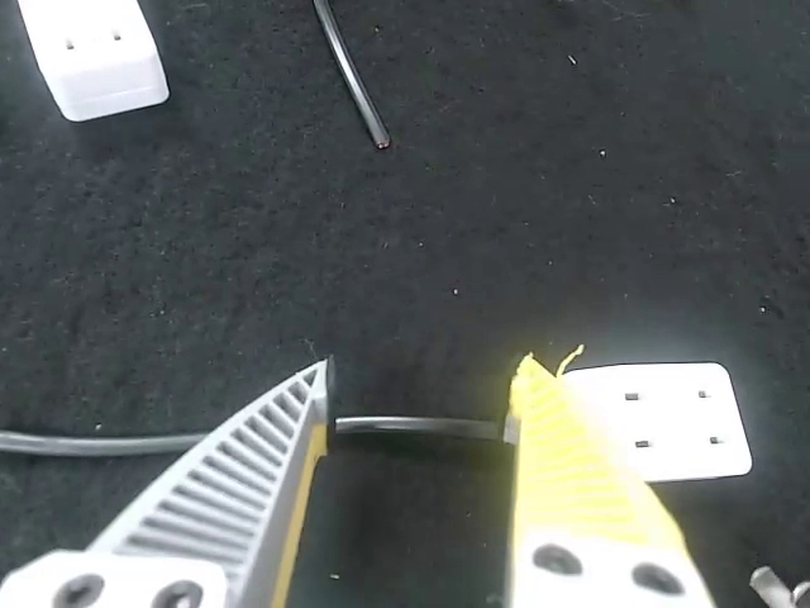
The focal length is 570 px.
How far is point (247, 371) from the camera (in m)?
0.153
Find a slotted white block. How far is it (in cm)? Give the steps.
Location: (665, 421)
Endpoints: (656, 364), (663, 481)
Size in pixels = √((663 - 656)² + (481 - 364)²) = 117 px
True size ≈ 3.0 cm
Depth = focal length · true size / size in pixels = 570 · 3.0 / 117 = 14.6 cm
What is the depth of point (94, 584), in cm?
6.8
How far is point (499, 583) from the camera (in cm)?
14.5
